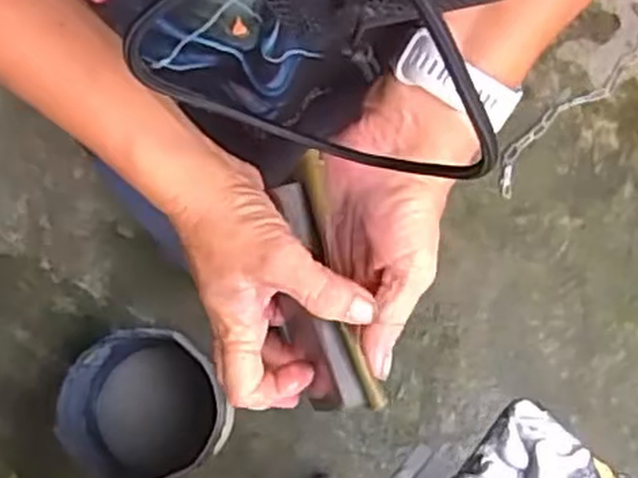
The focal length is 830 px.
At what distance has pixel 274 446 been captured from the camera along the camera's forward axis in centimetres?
134.3

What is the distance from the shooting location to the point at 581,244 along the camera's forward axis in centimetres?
139.8

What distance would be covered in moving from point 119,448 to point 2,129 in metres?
0.62

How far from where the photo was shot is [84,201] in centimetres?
145.1

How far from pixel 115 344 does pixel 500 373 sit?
61.9 cm

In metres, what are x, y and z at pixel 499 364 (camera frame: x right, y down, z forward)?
(0.300, 0.209, 1.371)

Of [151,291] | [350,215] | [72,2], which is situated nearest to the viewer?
[72,2]

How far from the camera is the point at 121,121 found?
0.42m

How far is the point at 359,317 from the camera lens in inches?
17.06

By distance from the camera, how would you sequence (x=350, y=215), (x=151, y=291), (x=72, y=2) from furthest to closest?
(x=151, y=291) → (x=350, y=215) → (x=72, y=2)

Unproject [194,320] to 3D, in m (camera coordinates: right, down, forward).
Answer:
(-0.208, 0.136, 1.400)

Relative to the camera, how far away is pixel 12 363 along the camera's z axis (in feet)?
4.63

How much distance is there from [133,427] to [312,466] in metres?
0.29

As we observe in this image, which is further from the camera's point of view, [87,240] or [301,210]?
[87,240]

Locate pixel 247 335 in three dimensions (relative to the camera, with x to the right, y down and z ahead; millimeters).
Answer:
(-39, 52, 453)

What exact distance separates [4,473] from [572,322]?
0.97m

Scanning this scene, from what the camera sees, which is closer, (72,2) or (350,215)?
(72,2)

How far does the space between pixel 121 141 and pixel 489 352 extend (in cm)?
106.0

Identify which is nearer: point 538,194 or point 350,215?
point 350,215

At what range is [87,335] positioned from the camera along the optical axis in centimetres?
143.1

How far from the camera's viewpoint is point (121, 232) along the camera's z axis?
1413mm

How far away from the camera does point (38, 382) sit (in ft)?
4.62

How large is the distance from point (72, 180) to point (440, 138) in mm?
1143
